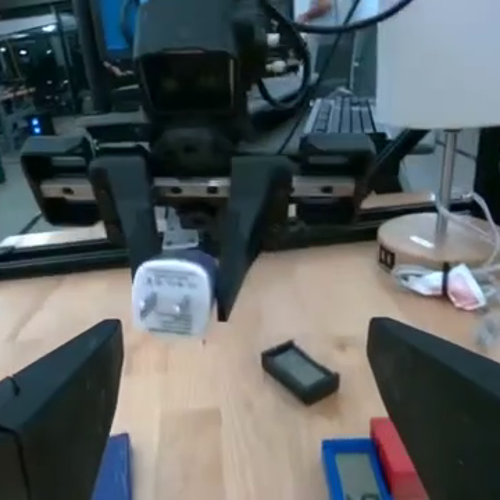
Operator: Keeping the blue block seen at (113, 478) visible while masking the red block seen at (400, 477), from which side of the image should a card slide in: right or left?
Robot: right
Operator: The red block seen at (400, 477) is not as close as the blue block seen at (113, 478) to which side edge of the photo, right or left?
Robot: left
